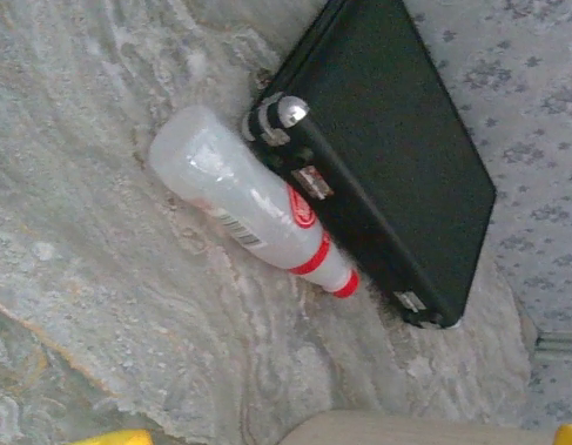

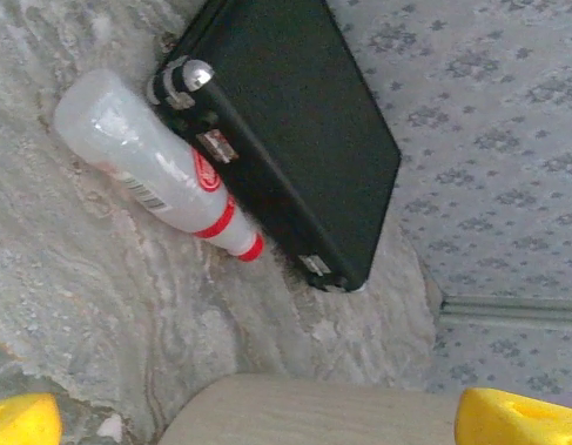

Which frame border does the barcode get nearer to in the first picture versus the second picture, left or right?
Right
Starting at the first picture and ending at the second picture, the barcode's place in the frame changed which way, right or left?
Left
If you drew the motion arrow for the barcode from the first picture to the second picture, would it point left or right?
Left
